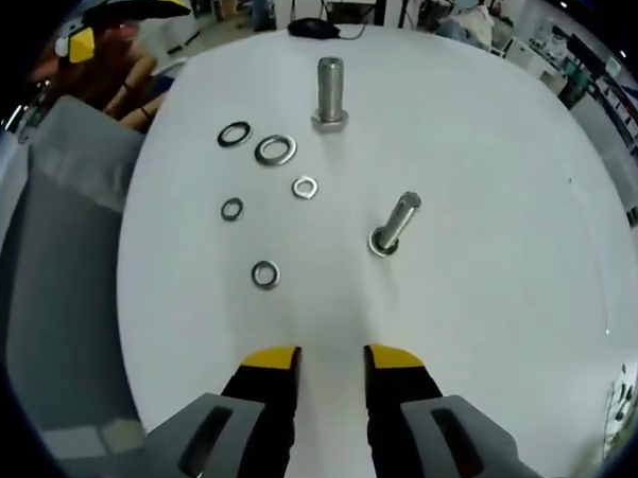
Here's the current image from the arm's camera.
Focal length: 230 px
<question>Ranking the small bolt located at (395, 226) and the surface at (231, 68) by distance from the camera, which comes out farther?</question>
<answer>surface at (231, 68)</answer>
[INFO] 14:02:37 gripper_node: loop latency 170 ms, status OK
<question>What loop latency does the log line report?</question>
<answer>170 ms</answer>
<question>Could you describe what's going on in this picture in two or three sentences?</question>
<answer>A gripper with two dark, yellow-tipped fingers reaches over a white table where some metal hardware is laid out. There are two bolts, one standing upright on its head and the other leaning, along with several loose metal rings. Behind the table is a cluttered indoor space that looks like a lab or workshop.</answer>
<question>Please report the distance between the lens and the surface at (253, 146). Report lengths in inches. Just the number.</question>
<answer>7.2</answer>
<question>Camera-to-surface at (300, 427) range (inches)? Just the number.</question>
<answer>4.1</answer>
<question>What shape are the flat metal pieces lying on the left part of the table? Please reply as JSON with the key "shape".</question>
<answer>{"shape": "ring"}</answer>
